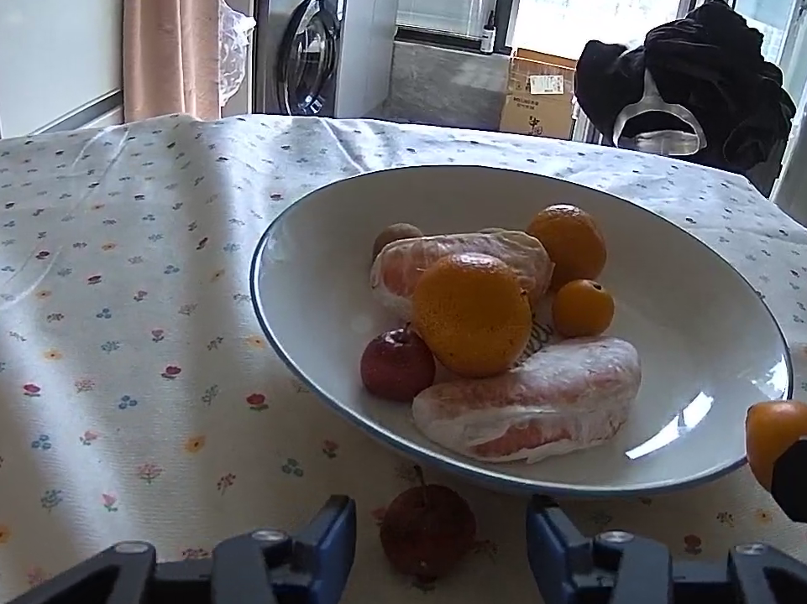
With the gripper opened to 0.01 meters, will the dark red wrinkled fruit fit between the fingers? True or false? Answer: false
